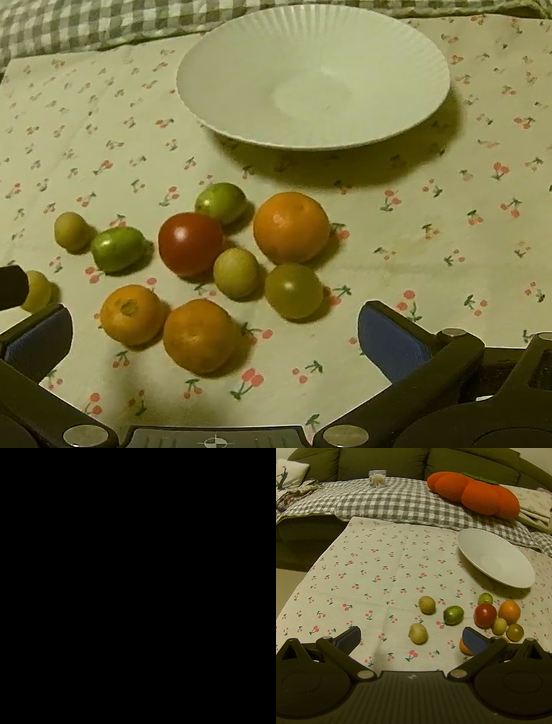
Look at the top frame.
Is the white plate located at (314, 78) nearer the camera than the spot at (465, 212) is?
1) Yes 2) No
2)

Let me know the depth of the red tomato located at (190, 245).
1) 7.7 centimetres 2) 42.0 centimetres 3) 23.9 centimetres 4) 13.6 centimetres
3)

Taking the spot at (19, 405) as the closer one, how much farther is the spot at (297, 67)?
1) 48.5 centimetres 2) 31.3 centimetres
2)

How far do you reckon the white plate located at (314, 78) is from the spot at (297, 67)?
2.1 centimetres

Does the spot at (84, 176) lie beyond 58 centimetres of the camera?
1) Yes 2) No
2)

